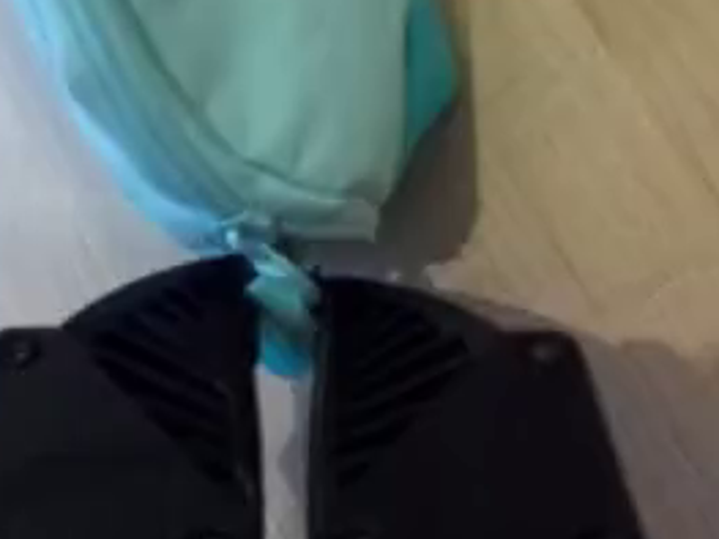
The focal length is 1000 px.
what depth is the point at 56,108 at 26.6 cm
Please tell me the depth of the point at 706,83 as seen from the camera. 20.5 cm
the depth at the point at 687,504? 20.9 cm
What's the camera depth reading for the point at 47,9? 17.9 cm
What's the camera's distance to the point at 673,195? 20.8 cm
